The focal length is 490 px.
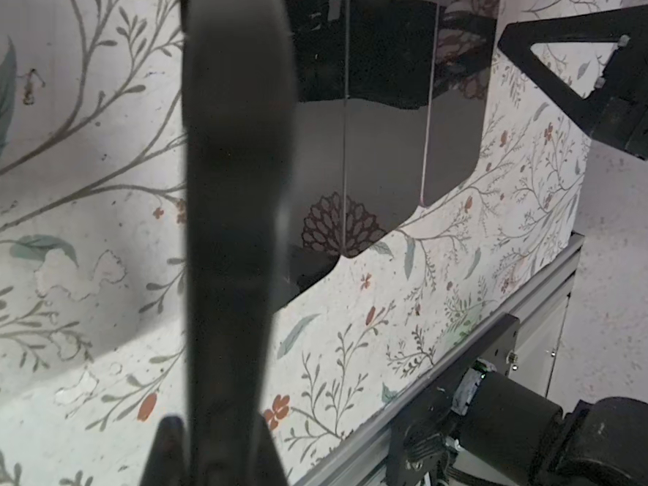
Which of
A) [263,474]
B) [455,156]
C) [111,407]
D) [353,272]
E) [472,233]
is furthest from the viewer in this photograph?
[472,233]

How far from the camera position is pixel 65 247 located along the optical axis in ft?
0.455

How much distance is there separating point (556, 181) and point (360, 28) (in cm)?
38.7

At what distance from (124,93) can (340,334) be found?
7.32 inches

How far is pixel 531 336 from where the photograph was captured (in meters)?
0.599

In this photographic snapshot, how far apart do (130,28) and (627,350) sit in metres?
0.713

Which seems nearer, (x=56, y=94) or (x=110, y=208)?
(x=56, y=94)

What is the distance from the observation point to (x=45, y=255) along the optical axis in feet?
0.441

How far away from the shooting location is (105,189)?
143 millimetres

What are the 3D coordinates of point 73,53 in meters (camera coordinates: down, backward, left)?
(-0.049, -0.121, 0.069)

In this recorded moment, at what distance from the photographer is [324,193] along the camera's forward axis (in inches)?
8.76

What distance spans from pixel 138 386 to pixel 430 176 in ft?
0.631

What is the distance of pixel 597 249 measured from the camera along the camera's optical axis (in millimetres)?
680

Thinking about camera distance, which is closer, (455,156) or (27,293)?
(27,293)

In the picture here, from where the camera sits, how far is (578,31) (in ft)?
0.955

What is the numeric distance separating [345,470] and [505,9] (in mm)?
293

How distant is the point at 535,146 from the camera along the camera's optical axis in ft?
1.481

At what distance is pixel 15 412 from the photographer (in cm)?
14.4

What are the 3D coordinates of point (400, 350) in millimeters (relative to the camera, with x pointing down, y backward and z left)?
(63, -358, -45)

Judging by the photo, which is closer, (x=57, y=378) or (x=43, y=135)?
(x=43, y=135)

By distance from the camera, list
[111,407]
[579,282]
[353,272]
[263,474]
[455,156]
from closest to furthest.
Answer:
1. [263,474]
2. [111,407]
3. [353,272]
4. [455,156]
5. [579,282]

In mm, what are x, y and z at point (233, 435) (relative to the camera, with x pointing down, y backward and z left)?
(20, -59, 11)

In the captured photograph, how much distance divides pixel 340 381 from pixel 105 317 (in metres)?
0.174
